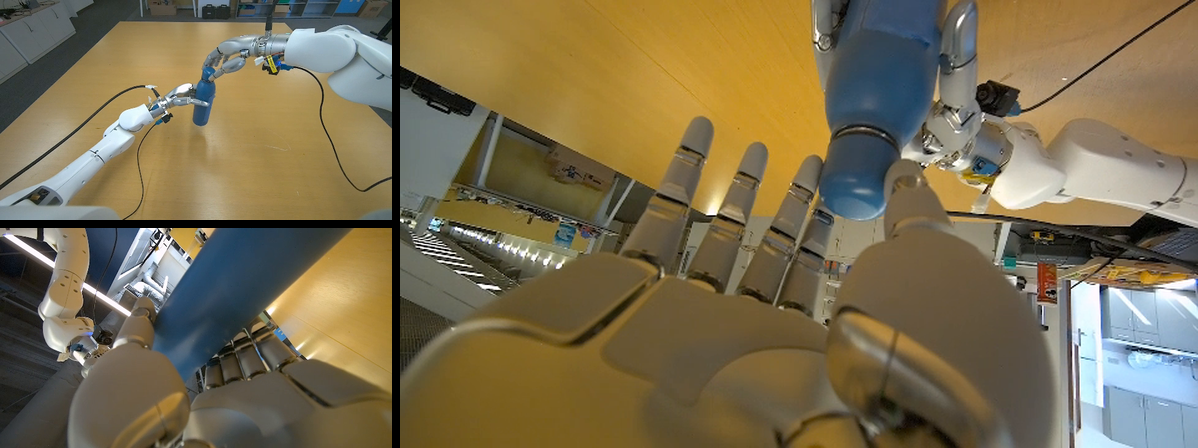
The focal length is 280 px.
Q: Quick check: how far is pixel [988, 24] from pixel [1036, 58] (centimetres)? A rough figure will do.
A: 12 centimeters
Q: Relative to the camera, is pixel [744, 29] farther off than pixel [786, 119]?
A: Nope
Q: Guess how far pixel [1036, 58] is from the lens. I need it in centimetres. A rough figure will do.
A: 47 centimeters
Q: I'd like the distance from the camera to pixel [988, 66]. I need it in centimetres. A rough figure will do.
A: 50 centimeters
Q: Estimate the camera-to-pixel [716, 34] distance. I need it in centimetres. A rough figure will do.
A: 54 centimeters
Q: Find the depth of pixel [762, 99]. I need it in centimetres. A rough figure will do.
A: 70 centimeters
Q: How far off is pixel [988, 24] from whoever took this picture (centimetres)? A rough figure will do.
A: 44 centimeters
